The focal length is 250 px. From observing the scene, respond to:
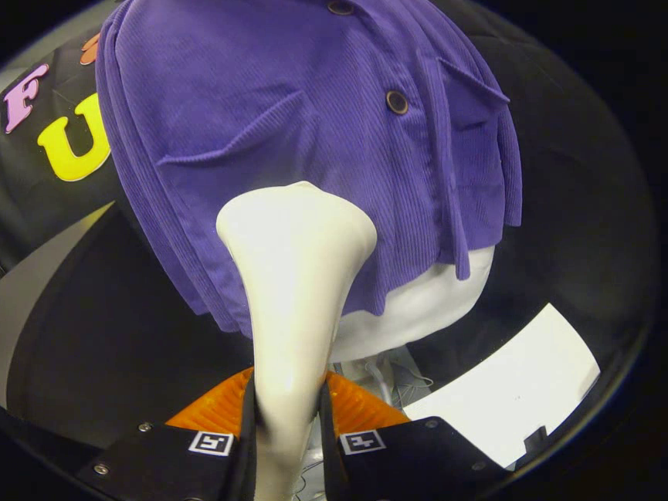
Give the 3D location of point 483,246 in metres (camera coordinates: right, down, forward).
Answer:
(0.178, -0.008, 0.261)

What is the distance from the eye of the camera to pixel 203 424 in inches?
2.65

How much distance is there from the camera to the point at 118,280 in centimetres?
18.8

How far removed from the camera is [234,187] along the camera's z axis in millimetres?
175

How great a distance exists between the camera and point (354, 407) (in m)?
0.092

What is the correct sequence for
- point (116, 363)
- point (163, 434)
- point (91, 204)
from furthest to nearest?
point (91, 204), point (116, 363), point (163, 434)

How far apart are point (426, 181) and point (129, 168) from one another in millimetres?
260

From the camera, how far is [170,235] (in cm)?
19.1

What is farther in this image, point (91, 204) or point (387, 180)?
point (91, 204)

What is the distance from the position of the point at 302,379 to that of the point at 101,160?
85.9cm

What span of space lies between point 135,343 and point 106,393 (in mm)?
79

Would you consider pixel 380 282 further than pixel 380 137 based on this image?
Yes

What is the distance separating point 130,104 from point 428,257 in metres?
0.297

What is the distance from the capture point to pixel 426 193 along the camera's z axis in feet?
0.653

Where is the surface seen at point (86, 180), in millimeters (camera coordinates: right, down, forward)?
(-738, -276, 469)

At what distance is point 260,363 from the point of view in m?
0.111

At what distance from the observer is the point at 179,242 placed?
0.195 metres

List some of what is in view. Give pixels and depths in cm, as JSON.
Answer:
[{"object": "purple shirt", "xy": [279, 99], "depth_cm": 14.9}, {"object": "white form", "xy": [425, 300], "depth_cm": 27.3}, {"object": "steamer", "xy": [289, 284], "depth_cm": 12.1}]
